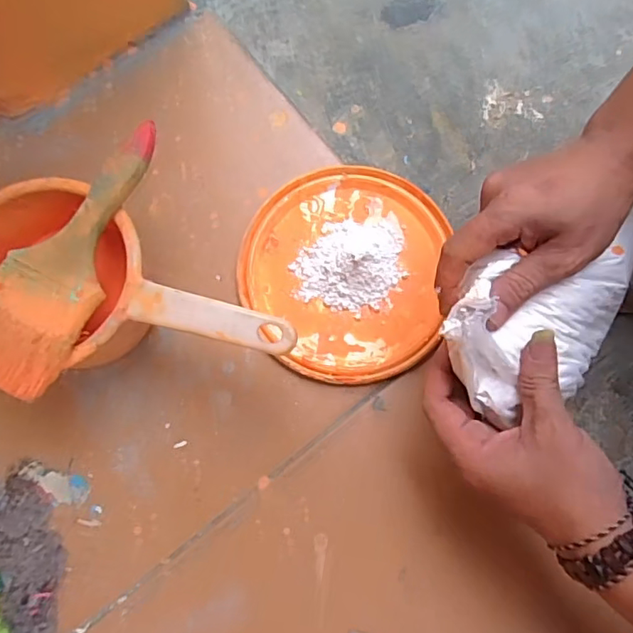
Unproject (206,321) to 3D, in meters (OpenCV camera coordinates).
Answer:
(-0.068, 0.002, 0.349)

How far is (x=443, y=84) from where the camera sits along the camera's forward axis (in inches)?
20.35

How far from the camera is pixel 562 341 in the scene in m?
0.328

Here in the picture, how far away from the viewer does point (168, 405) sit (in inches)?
17.47

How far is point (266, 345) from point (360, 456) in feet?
0.444

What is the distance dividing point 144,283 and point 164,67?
0.249 meters

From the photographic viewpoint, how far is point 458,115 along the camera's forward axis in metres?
0.507

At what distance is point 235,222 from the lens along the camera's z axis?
46.9cm

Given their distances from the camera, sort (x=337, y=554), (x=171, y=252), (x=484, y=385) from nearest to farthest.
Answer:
(x=484, y=385) → (x=337, y=554) → (x=171, y=252)

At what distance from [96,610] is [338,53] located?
0.498 m

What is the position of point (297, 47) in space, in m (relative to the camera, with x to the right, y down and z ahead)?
(-0.018, -0.255, 0.508)

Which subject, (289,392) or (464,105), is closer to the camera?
(289,392)

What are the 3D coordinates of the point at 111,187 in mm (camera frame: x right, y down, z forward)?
(-134, -85, 366)

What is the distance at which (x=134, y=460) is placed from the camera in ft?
1.438

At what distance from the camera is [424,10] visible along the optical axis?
1.800 feet

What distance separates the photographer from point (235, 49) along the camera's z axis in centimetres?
50.2

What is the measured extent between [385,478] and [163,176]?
1.016 feet

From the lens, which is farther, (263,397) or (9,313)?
(263,397)

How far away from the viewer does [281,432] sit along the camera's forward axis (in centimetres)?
43.6

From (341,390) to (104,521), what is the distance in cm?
19.9

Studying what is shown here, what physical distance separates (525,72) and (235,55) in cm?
28.9

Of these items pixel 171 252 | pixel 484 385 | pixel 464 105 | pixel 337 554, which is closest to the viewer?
pixel 484 385
